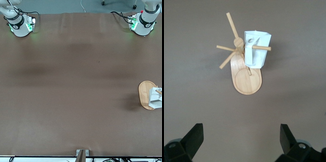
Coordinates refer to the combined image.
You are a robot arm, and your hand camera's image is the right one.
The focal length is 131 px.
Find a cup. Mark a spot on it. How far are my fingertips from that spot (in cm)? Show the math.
Where the fingertips would meet: pixel (241, 131), depth ≈ 16.4 cm
Cup: pixel (257, 55), depth ≈ 39.0 cm
Forward = object depth - fingertip depth = 39.0 - 16.4 = 22.6 cm
Right of the fingertips ≈ 3.3 cm
Down from the fingertips ≈ -14.1 cm
Straight-line distance = √(forward² + right² + down²) = √(22.6² + 3.3² + (-14.1)²) = 26.8 cm
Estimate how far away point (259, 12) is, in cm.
60.6
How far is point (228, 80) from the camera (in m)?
0.632
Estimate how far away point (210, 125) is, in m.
0.651
